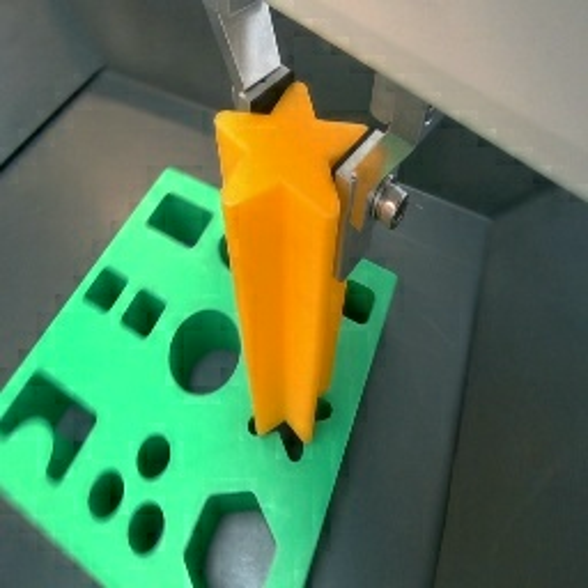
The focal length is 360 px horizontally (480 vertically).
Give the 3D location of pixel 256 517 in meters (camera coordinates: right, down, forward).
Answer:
(-0.022, 0.121, 0.256)

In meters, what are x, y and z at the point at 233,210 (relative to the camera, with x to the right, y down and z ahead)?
(-0.016, -0.019, 0.107)

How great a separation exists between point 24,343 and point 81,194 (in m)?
0.145

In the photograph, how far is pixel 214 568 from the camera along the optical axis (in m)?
0.244

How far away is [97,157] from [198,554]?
0.367 meters

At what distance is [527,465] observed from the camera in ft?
0.743

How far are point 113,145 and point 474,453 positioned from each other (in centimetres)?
45.6

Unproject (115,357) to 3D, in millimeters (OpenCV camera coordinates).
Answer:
(-126, 35, 261)

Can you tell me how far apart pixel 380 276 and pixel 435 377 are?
83 millimetres

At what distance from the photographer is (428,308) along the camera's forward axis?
1.088 feet

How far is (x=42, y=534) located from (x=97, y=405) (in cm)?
8.8

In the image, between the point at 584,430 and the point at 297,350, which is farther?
the point at 584,430

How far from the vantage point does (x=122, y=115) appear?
1.534 ft

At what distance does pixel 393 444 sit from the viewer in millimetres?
279

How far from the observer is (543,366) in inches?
9.91

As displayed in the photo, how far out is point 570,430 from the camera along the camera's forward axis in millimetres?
218

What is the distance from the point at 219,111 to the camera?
0.470 meters

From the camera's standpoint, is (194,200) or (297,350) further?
(194,200)

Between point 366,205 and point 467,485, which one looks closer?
point 366,205

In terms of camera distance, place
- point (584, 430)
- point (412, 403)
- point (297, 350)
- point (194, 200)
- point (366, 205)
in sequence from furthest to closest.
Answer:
1. point (194, 200)
2. point (412, 403)
3. point (584, 430)
4. point (297, 350)
5. point (366, 205)

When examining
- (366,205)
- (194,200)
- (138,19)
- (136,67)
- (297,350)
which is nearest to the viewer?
(366,205)

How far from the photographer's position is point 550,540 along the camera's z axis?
198 millimetres

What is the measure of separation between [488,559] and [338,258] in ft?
0.632
